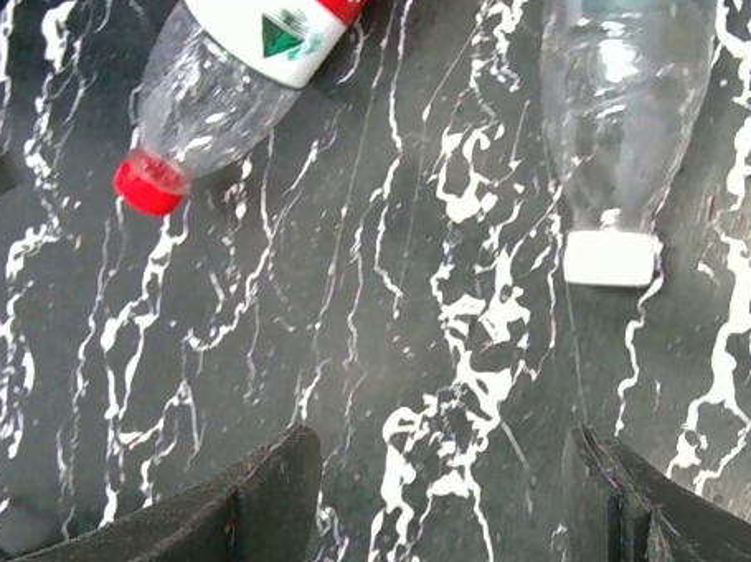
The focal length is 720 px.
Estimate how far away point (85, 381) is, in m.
0.453
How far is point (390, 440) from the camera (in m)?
0.349
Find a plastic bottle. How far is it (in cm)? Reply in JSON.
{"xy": [629, 4], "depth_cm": 23.1}
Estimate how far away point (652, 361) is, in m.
0.289
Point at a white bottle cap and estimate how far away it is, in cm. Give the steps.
Pixel: (609, 256)
Edges: (563, 257), (657, 257)
Apparent size = 657 - 563 = 94 px
Real size: about 3.4 cm
Distance = focal length * real size / apparent size = 720 * 3.4 / 94 = 26.0 cm
